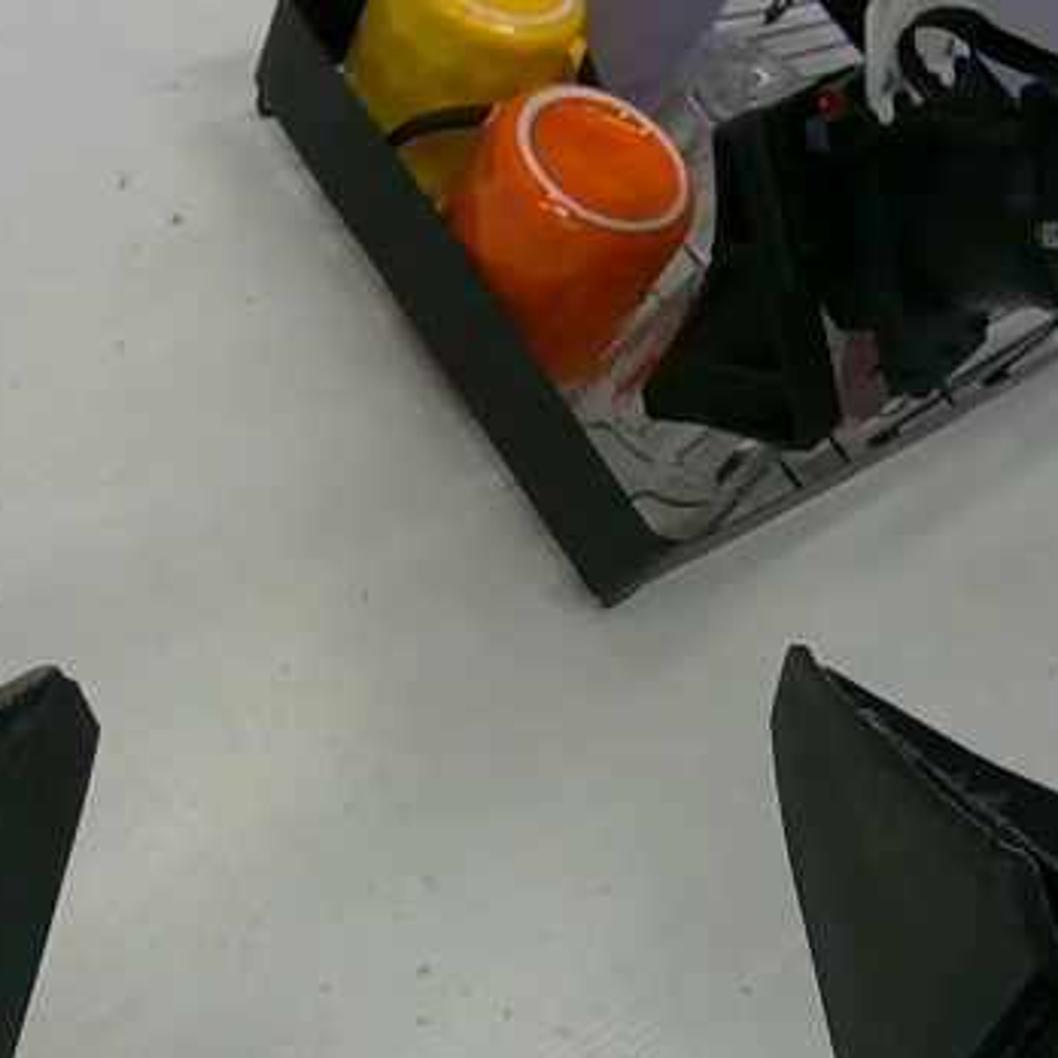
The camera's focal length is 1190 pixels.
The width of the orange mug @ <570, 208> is 7.8 centimeters.
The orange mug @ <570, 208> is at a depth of 41.6 centimeters.
